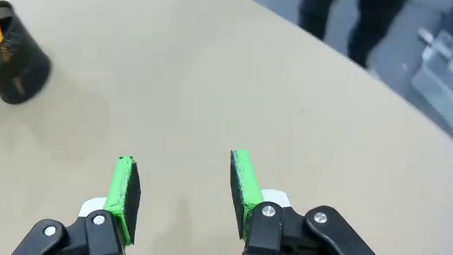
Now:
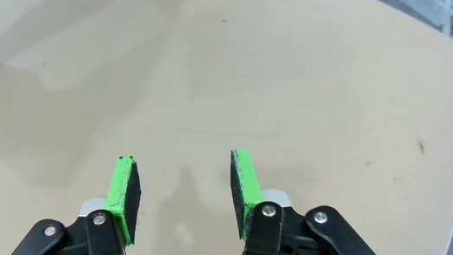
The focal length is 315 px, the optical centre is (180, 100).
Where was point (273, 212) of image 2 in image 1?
on the gripper
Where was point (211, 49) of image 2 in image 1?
[283, 136]
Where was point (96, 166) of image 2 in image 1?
[142, 213]
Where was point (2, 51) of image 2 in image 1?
[74, 65]
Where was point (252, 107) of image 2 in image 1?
[305, 201]
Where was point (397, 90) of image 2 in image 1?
[430, 215]
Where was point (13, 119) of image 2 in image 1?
[68, 137]
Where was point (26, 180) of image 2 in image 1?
[64, 201]
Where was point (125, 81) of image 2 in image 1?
[194, 141]
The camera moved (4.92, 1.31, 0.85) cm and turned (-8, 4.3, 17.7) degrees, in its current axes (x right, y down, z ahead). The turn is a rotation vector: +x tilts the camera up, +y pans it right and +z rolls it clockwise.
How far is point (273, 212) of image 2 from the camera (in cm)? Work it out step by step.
In image 1: it moves with the camera, so can't triangulate
Depth ≈ 9.8 cm
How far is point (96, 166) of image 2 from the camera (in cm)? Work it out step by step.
In image 1: (142, 213)
Lens distortion: too large to triangulate
Depth ≈ 28.2 cm
